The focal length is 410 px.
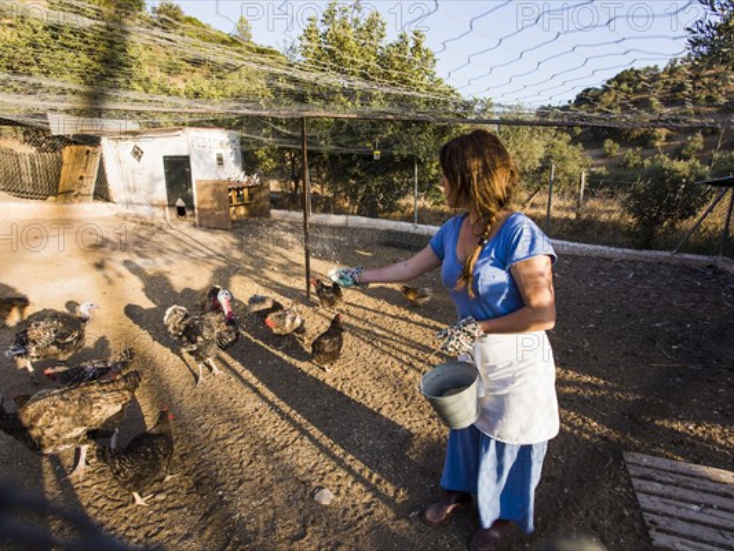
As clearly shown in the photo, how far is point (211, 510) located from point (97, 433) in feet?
4.20

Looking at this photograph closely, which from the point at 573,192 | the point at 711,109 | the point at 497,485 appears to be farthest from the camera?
the point at 573,192

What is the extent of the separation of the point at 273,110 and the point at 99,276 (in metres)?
4.76

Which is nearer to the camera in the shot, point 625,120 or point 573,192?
point 625,120

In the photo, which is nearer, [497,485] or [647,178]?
[497,485]

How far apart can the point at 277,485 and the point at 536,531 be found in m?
1.85

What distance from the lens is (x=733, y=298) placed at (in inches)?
255

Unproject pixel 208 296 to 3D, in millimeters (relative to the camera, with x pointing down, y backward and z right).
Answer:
(296, -5724, -2194)

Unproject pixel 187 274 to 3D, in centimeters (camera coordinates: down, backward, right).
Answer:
(-1, -799, -346)

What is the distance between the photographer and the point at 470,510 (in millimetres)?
2778

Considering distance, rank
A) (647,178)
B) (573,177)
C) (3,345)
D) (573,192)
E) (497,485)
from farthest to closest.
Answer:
1. (573,177)
2. (573,192)
3. (647,178)
4. (3,345)
5. (497,485)

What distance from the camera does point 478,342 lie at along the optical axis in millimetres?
2225

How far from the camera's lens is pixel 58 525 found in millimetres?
2797

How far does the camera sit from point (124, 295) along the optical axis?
22.6ft

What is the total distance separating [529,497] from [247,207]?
40.7 ft

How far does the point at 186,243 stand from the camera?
10278 millimetres

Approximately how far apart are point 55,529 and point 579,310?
6.57m

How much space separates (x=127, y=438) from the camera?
3.69 metres

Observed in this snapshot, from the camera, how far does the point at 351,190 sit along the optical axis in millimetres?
14649

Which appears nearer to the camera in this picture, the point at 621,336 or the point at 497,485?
the point at 497,485

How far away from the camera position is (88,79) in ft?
21.9

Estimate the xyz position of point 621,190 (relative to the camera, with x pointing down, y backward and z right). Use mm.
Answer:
(-2242, -10652, 6753)

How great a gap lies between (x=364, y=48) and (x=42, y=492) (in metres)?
12.8
